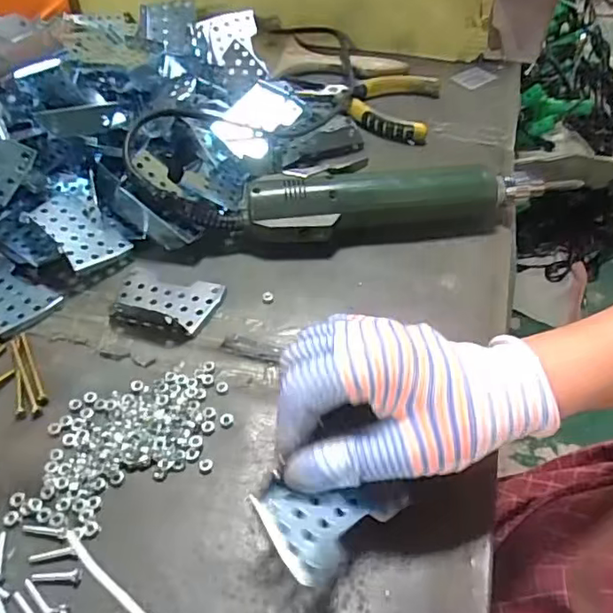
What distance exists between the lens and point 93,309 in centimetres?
38.2

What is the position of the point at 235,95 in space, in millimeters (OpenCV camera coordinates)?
(-64, -191, 516)

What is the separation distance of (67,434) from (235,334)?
4.46 inches

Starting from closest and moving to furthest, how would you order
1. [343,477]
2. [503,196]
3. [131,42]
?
[343,477] → [503,196] → [131,42]

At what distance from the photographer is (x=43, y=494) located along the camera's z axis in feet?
0.974

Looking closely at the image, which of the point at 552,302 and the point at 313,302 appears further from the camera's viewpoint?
the point at 552,302

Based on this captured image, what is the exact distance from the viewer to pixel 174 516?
0.952ft

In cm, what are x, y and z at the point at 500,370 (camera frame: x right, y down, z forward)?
(9.0, 3.0, 26.5)

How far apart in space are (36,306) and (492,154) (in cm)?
38.3

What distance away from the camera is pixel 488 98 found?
0.548 m

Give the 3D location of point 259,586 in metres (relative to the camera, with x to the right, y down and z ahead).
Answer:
(-0.022, 0.132, 0.269)

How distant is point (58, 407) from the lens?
1.086 ft

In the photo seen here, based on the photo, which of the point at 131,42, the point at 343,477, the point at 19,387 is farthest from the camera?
the point at 131,42

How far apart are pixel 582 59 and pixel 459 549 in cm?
155.7

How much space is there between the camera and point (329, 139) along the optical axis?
48.3 centimetres

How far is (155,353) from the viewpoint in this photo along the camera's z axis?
1.172 ft

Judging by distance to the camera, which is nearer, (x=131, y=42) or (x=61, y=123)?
(x=61, y=123)

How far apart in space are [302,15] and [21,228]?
0.364 metres

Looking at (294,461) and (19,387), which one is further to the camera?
(19,387)

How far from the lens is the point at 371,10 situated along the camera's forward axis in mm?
578

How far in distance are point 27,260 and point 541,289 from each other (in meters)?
1.230

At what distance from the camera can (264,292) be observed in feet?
1.279

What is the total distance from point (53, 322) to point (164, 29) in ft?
1.021
